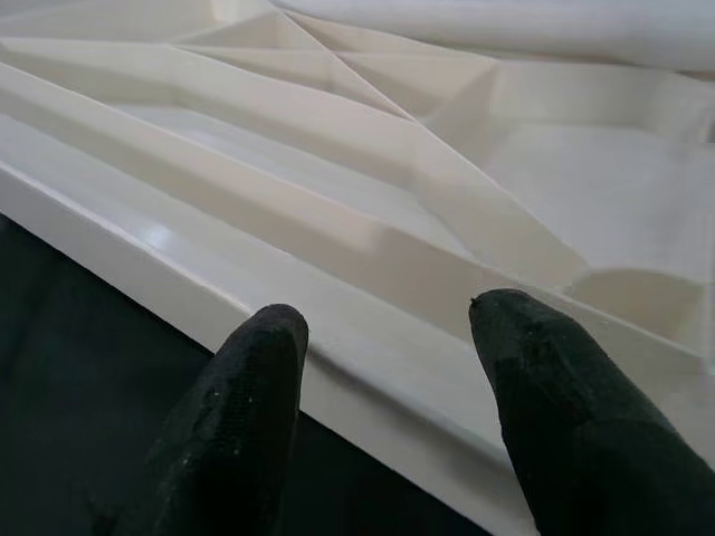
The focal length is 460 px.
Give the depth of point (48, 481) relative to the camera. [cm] Roughly 15.2 centimeters
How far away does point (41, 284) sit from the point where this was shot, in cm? Roughly 20.2 centimeters
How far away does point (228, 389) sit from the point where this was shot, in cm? Roughly 6.6 centimeters
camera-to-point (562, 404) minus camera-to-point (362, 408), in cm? Roughly -4.8 centimeters
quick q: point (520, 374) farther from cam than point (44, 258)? No
